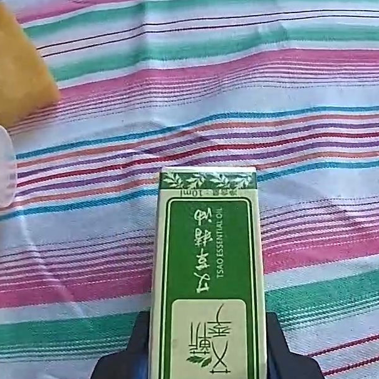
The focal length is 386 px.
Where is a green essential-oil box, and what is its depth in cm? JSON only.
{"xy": [207, 279], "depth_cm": 10.2}
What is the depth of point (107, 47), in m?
0.186
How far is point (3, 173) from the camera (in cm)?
13.4
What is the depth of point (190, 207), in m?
0.111
